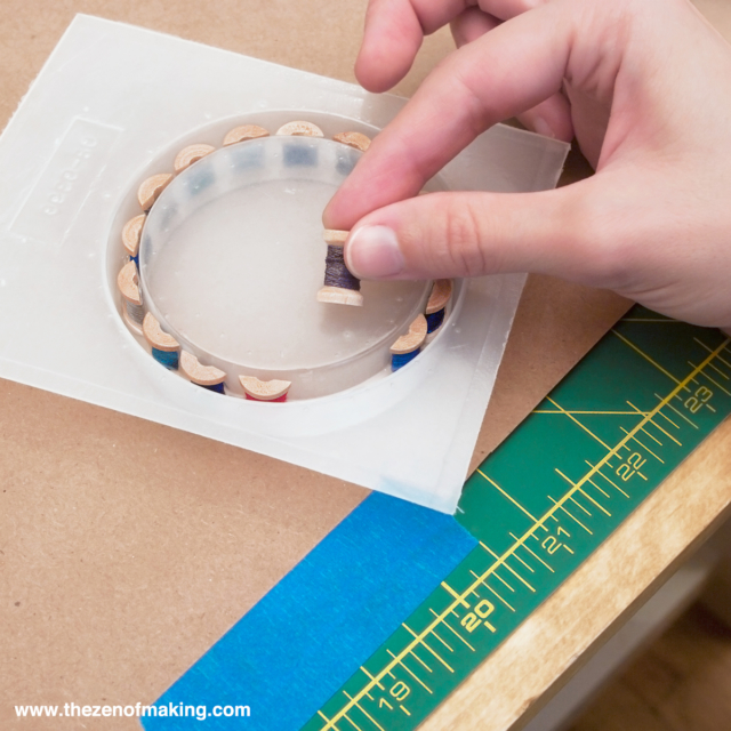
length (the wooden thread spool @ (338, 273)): 1.8 cm
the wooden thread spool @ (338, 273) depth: 27.5 cm
